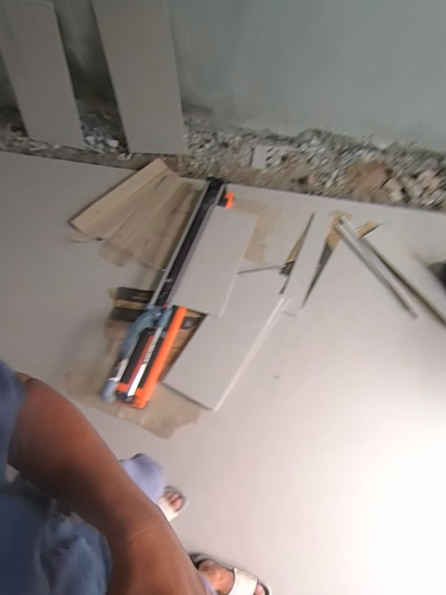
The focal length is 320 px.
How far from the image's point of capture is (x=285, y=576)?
1.11 meters

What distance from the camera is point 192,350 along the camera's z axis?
54.91 inches

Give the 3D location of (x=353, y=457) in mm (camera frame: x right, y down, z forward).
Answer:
(555, 678, 1230)

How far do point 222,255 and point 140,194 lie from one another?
0.56 metres

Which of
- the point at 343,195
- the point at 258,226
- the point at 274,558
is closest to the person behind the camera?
the point at 274,558

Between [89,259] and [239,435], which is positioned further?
[89,259]

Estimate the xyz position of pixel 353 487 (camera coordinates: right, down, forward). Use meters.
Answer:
(0.556, 0.805, 1.212)

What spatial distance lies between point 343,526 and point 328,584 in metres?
0.22

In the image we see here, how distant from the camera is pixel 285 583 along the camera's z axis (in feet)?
3.60

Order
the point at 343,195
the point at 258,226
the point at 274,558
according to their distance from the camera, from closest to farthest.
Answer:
the point at 274,558
the point at 258,226
the point at 343,195

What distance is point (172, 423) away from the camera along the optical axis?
123.6 centimetres

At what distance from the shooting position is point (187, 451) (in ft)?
4.11

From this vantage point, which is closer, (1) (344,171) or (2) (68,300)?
(2) (68,300)

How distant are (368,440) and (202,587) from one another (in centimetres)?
126.3

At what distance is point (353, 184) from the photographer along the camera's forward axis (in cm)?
185.8

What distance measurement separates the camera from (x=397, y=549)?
1.05 meters

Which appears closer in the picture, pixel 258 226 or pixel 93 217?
pixel 258 226

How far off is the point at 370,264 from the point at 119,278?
1209mm

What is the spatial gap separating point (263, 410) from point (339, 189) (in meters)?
1.28

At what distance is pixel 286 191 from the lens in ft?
6.13

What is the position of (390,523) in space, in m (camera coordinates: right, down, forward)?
(0.676, 0.907, 1.112)

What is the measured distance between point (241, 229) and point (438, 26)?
43.41 inches

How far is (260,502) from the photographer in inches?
49.59
